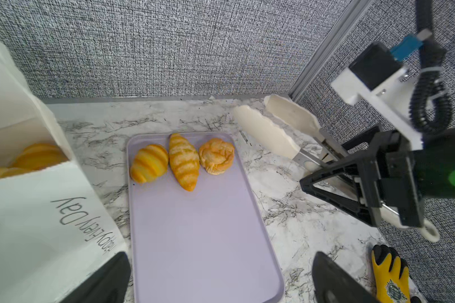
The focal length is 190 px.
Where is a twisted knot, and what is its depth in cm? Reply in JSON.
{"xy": [217, 160], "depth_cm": 42.5}
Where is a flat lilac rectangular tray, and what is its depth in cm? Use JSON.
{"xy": [204, 230], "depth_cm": 38.1}
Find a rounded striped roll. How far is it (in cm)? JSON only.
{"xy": [149, 163], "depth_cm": 37.3}
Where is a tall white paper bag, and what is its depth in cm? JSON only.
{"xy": [15, 216], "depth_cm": 12.4}
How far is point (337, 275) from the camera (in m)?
0.075
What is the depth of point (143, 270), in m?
0.318
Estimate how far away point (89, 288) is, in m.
0.069
